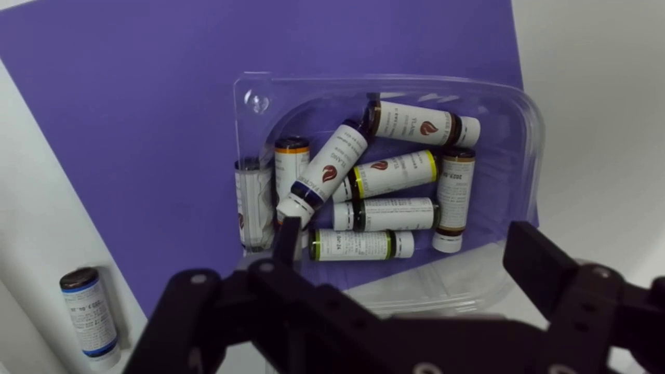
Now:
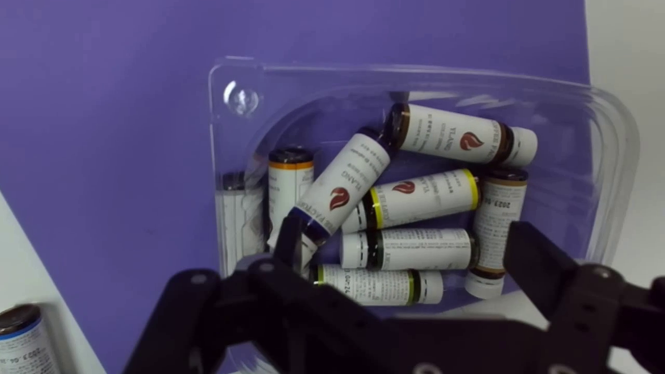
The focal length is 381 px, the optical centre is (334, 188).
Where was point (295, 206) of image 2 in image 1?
[296, 181]
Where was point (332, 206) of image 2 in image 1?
[324, 180]
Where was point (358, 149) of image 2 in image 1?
[343, 136]
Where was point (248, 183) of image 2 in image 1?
[261, 164]
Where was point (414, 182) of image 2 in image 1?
[387, 161]
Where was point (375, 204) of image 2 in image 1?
[357, 179]
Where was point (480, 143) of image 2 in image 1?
[435, 129]
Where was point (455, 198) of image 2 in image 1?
[419, 172]
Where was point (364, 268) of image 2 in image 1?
[352, 230]
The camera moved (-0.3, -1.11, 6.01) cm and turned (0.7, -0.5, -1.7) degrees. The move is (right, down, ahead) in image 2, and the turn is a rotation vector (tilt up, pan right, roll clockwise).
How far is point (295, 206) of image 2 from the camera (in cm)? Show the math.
In image 1: (296, 181)
Lens distortion: small
With the camera's turn undone = (296, 181) rotated by (-0.7, 0.5, 1.7) degrees = (300, 185)
Shift in y = 185 - 206 = -21 px
Pixels from centre = 185 - 188 = -3 px
Depth = (focal length × move down - pixels from centre × move ahead) / shift = (381 × (-1.11) - (-3) × 6.01) / (-21) = (-422.91 - (-18.03)) / (-21) = -404.88 / (-21) = 19.3 cm
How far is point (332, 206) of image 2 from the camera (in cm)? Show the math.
In image 1: (324, 180)
Lens distortion: small
With the camera's turn undone = (324, 180) rotated by (-0.7, 0.5, 1.7) degrees = (328, 184)
Shift in y = 184 - 206 = -22 px
Pixels from centre = 184 - 188 = -4 px
Depth = (focal length × move down - pixels from centre × move ahead) / shift = (381 × (-1.11) - (-4) × 6.01) / (-22) = (-422.91 - (-24.04)) / (-22) = -398.87 / (-22) = 18.1 cm
